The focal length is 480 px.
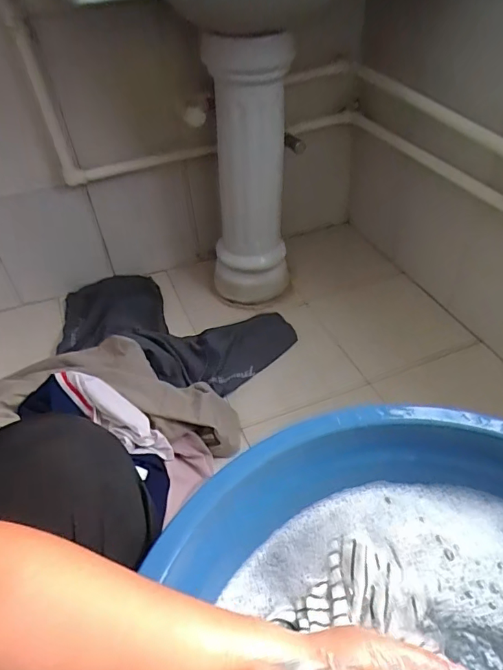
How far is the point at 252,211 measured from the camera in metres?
1.104

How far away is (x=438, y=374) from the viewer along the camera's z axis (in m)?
1.086

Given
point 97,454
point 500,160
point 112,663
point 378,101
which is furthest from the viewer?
point 378,101

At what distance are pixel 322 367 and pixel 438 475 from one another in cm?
61.6

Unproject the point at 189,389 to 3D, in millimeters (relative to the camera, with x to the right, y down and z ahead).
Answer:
(-125, 110, 958)

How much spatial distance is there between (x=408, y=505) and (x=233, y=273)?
0.875m

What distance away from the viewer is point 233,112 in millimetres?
866

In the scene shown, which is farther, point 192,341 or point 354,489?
point 192,341

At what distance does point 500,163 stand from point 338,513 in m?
0.727

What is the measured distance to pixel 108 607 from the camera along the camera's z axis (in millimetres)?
278

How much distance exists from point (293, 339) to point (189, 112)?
538mm

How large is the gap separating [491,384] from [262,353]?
52.2 centimetres

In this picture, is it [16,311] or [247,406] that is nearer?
[247,406]

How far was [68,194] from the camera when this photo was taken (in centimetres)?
119.1

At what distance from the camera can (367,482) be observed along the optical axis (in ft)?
1.578

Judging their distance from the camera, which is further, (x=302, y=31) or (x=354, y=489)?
(x=302, y=31)

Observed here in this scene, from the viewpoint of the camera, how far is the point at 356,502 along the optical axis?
0.472m

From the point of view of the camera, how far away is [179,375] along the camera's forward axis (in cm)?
105.2

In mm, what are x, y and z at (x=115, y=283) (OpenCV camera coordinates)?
(-359, -135, 1258)

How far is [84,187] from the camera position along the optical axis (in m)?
1.163

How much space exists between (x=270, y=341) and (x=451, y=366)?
412mm

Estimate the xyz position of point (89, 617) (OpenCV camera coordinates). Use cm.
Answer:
(-9.2, 16.1, 27.0)

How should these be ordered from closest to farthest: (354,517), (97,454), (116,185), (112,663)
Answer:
1. (112,663)
2. (97,454)
3. (354,517)
4. (116,185)
